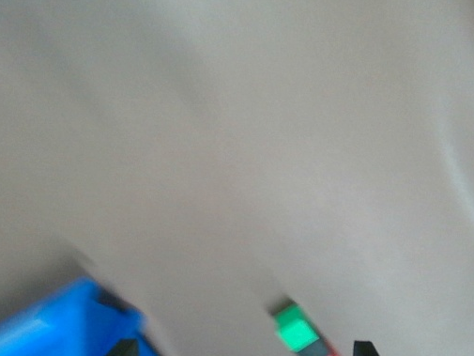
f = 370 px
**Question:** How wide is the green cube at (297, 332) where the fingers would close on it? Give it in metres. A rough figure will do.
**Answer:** About 0.04m.

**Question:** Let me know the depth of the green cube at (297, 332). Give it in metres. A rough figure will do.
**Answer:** Looks like 0.45m.

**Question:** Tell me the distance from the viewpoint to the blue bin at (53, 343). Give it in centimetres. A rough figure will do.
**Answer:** The camera is 44cm from the blue bin at (53, 343).

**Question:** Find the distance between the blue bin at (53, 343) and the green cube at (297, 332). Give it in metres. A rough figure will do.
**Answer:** approx 0.30m

